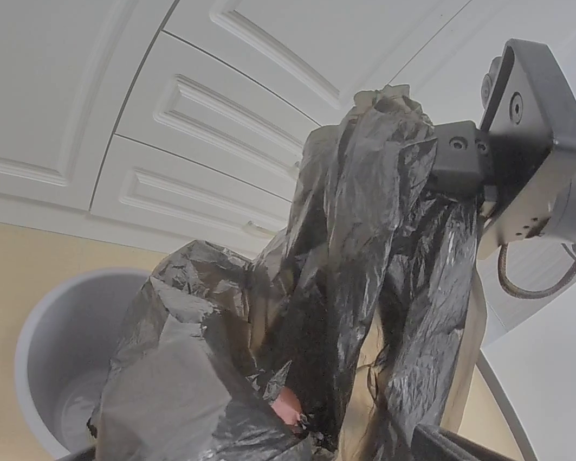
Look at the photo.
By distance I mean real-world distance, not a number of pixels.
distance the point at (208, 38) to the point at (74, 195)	369 millimeters
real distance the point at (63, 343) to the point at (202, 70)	437 millimeters
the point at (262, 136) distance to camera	551 millimeters
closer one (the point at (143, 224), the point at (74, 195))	the point at (74, 195)
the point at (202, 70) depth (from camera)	425 millimeters
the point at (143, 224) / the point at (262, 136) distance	314 millimeters
